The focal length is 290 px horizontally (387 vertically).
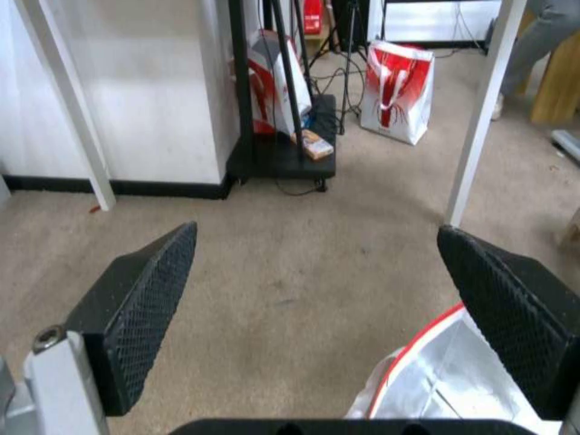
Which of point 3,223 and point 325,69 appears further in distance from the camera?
point 325,69

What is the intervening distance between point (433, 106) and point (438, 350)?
62.70 inches

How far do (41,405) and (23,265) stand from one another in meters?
1.14

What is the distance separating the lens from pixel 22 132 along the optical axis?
1.06 m

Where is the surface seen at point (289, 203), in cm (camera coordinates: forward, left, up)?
(107.2, 1.0, 4.2)

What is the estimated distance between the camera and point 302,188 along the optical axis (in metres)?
1.13

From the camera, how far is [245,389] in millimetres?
617

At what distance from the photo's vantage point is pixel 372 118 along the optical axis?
4.698 ft

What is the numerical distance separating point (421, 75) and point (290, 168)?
0.66 m

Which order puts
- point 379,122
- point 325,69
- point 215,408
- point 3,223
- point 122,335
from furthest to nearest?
point 325,69
point 379,122
point 3,223
point 215,408
point 122,335

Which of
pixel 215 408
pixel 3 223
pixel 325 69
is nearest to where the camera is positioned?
pixel 215 408

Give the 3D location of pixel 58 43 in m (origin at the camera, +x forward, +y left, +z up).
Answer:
(0.896, 0.726, 0.412)

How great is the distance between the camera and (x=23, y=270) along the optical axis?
876mm

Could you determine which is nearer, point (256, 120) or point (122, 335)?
point (122, 335)

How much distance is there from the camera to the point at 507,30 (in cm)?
66.4

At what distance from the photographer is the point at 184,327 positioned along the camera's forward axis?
725 mm

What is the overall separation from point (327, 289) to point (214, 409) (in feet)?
1.19

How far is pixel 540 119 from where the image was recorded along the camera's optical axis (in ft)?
5.04

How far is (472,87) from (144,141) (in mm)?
1974

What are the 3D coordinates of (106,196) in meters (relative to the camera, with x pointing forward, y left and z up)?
(1.059, 0.678, 0.063)

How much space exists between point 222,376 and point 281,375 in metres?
0.13

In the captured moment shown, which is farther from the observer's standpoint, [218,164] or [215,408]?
[218,164]

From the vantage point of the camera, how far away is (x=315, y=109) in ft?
4.68
